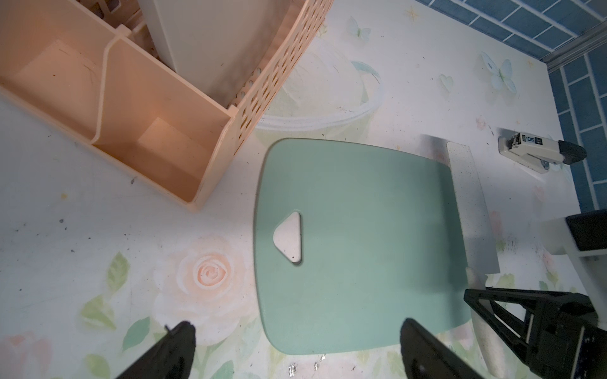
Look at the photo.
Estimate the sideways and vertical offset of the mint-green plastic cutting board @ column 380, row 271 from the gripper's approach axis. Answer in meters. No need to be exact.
Right 0.11 m and down 0.12 m.

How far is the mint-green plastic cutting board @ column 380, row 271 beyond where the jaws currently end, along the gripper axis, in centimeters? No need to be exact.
About 14 cm.

